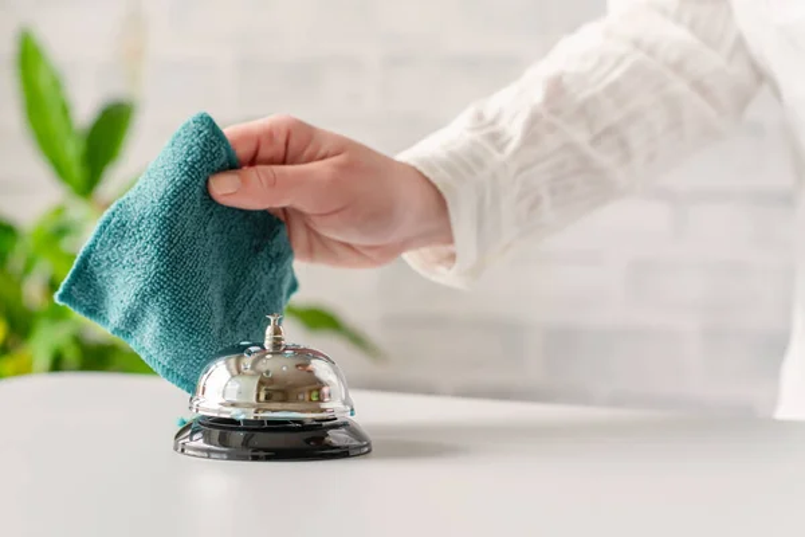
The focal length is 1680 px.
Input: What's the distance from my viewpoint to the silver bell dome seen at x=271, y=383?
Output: 72.0cm.
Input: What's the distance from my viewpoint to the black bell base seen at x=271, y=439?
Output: 71.3cm.
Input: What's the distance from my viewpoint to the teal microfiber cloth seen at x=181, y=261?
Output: 80.2cm.
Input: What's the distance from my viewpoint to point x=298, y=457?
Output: 71.2cm.
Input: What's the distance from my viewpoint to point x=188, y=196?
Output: 80.7cm.
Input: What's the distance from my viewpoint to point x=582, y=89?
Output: 100.8cm.
